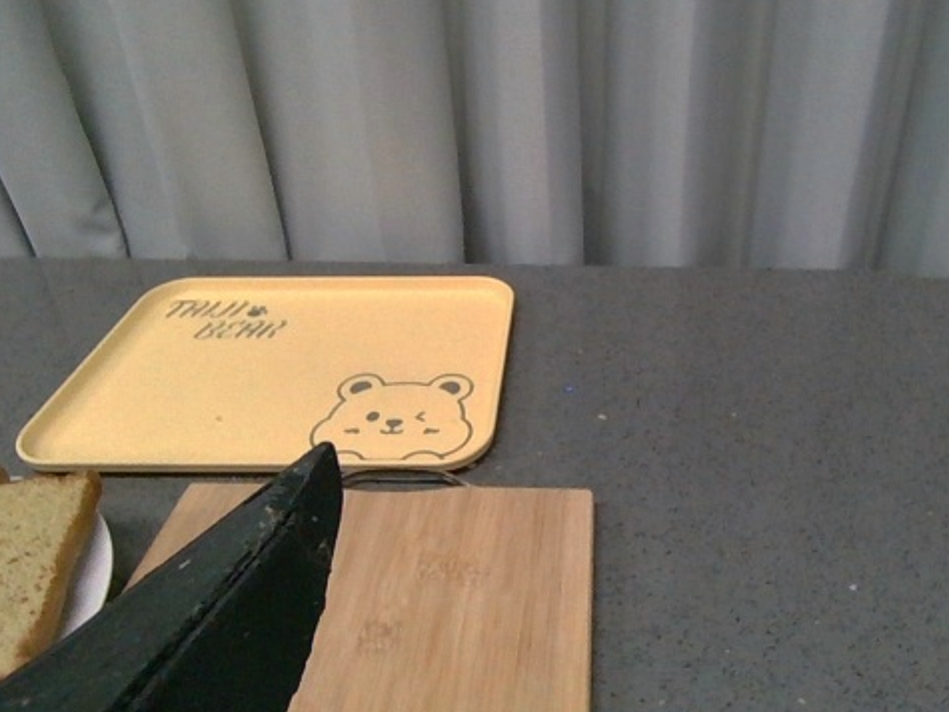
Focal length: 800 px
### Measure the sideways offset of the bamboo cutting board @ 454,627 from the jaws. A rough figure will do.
That's 73 mm left.

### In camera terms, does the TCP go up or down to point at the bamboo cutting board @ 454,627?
Down.

